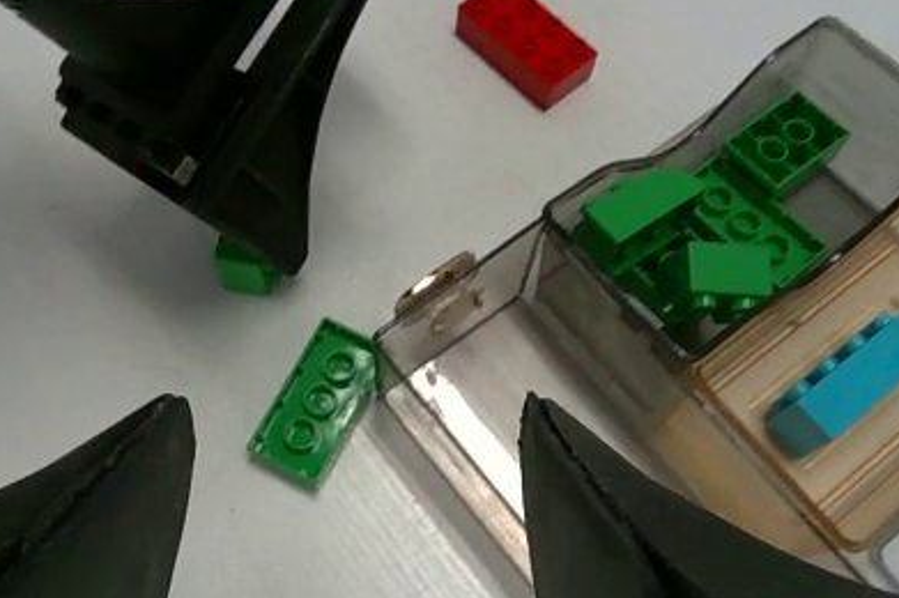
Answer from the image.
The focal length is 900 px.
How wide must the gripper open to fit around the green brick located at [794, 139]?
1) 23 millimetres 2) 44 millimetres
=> 2
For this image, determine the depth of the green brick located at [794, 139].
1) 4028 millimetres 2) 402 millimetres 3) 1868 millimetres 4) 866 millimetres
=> 2
